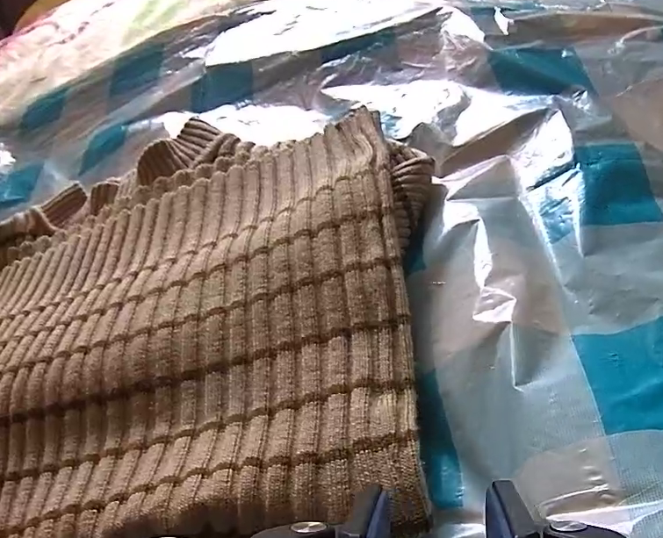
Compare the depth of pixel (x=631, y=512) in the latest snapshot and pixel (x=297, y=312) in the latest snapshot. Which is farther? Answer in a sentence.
Pixel (x=297, y=312) in the latest snapshot, it's more distant.
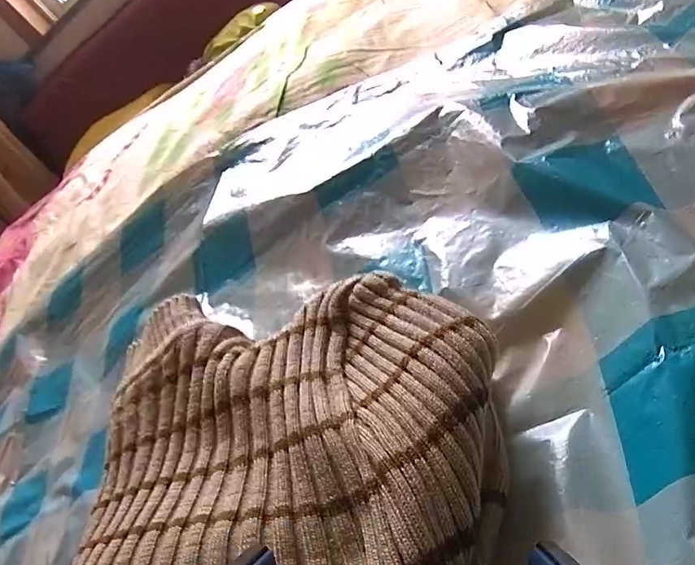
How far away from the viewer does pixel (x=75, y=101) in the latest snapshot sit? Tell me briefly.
211.1 centimeters or so.
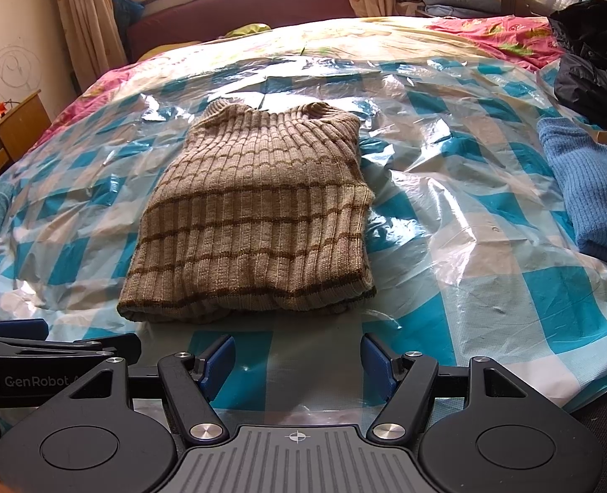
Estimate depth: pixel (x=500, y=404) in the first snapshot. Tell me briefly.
19.4 centimeters.
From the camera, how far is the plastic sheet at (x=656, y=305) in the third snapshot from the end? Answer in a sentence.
I'd say 21.1 centimeters.
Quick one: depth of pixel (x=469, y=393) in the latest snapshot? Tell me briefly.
6.3 centimeters or so.
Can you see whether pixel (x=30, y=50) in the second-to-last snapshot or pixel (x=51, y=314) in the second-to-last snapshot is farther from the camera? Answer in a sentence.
Pixel (x=30, y=50) in the second-to-last snapshot is deeper.
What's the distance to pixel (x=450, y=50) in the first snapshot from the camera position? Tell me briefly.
Roughly 40.4 centimeters from the viewpoint.
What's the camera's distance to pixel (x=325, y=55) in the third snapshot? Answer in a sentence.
That's 57.0 centimeters.
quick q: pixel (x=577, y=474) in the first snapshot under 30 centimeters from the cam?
yes
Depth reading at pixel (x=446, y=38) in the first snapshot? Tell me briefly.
Depth: 41.5 centimeters.
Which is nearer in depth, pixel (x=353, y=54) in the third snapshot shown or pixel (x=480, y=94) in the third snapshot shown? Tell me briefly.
Closer: pixel (x=480, y=94) in the third snapshot shown
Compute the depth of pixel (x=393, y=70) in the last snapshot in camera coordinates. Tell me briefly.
Roughly 49.2 centimeters.
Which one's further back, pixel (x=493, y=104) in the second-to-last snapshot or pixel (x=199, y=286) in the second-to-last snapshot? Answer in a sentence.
It's pixel (x=199, y=286) in the second-to-last snapshot.
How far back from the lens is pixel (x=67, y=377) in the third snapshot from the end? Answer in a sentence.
I'd say 26.9 centimeters.
